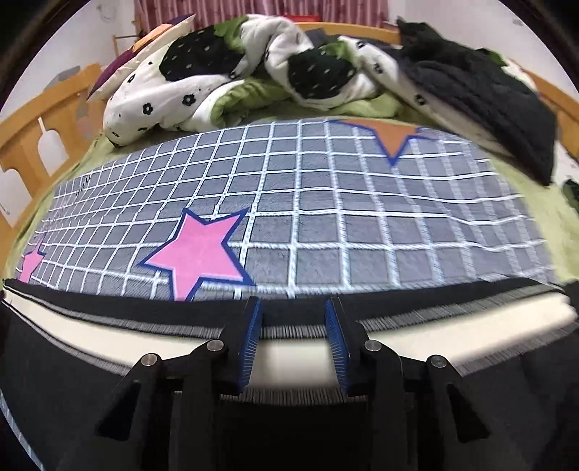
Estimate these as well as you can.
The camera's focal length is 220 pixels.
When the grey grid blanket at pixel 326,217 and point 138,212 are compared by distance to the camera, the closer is the grey grid blanket at pixel 326,217.
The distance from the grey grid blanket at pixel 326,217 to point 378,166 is 12.4 centimetres.
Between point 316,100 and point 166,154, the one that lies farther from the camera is point 316,100.
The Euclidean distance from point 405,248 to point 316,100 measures 35.9 centimetres.
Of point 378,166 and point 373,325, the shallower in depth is point 373,325.
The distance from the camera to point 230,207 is 22.7 centimetres.
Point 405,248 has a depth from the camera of 18.3 centimetres.
